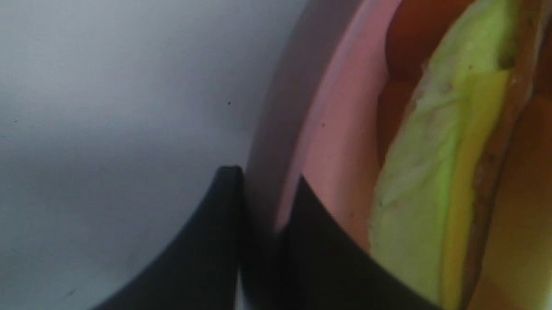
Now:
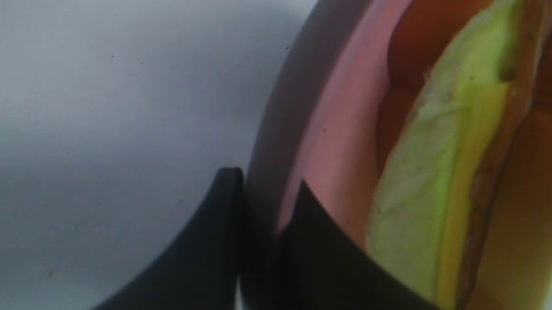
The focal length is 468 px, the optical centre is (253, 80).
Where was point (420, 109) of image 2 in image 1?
moved
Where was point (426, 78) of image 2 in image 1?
moved
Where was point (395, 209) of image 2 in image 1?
moved
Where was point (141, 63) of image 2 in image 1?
[8, 118]
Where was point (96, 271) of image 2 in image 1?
out of view
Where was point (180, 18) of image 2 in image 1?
[71, 60]
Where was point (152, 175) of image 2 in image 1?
[22, 260]
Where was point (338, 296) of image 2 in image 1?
on the gripper
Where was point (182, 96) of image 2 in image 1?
[71, 160]
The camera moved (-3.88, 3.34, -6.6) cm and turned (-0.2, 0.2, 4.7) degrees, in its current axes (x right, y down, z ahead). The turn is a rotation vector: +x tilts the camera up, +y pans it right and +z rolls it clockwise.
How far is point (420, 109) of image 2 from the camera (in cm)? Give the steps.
Same point in image 1: it moved, so can't triangulate
Depth by eye ≈ 12.1 cm
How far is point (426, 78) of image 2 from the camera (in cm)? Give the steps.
Same point in image 1: it moved, so can't triangulate
Depth by eye ≈ 11.9 cm
